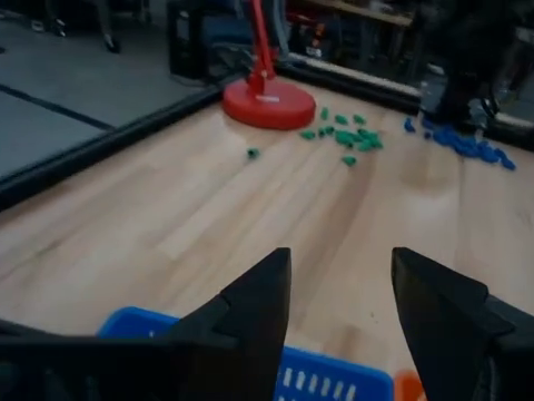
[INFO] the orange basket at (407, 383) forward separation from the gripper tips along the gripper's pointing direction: 0.050 m
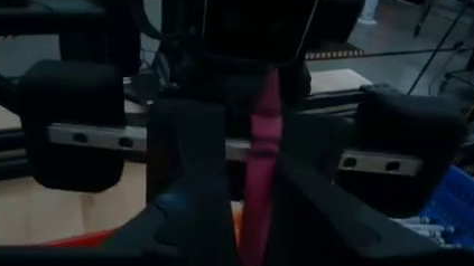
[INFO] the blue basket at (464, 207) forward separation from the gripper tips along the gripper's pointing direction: 0.223 m
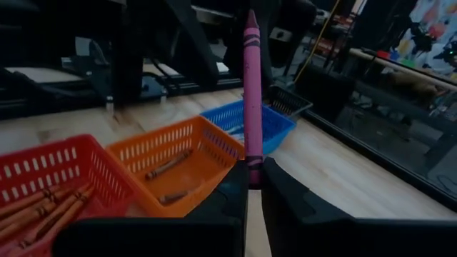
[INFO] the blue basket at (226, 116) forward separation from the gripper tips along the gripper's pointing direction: 0.315 m
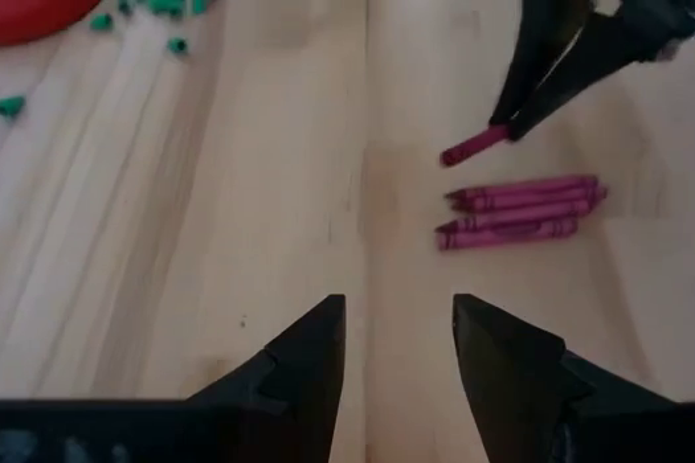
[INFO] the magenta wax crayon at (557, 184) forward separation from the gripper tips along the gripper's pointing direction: 0.157 m
